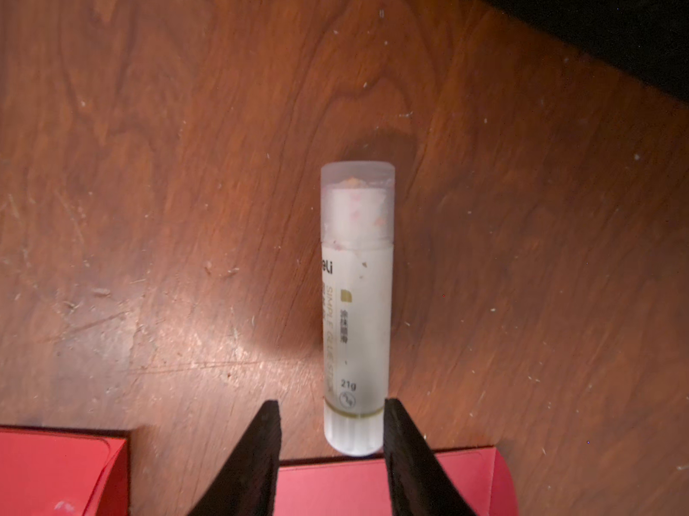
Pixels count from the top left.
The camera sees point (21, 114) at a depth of 3.9in.
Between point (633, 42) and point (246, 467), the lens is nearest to point (246, 467).
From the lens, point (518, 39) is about 4.4in away.
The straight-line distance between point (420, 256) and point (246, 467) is 3.6in.
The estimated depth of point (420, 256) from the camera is 4.9in.
